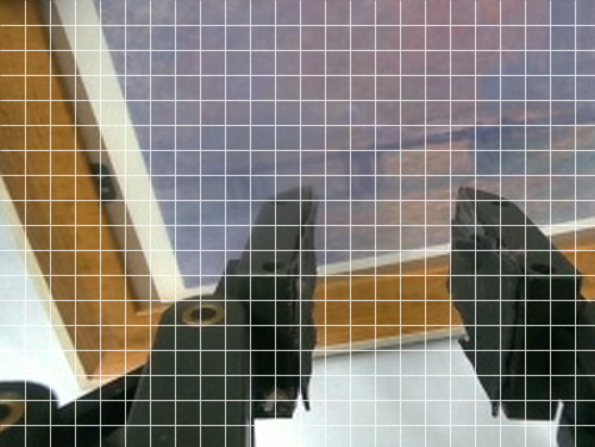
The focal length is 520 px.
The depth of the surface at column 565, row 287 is 7.1 cm.
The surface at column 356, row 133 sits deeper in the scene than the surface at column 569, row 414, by 9.8 cm.
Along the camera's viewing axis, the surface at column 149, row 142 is 17.0 cm out.
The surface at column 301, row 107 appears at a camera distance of 16.3 cm.
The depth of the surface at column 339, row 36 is 15.1 cm.
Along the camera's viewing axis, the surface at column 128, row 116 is 16.5 cm out.
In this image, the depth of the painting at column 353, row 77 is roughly 15.8 cm.
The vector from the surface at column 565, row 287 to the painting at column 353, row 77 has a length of 10.4 cm.
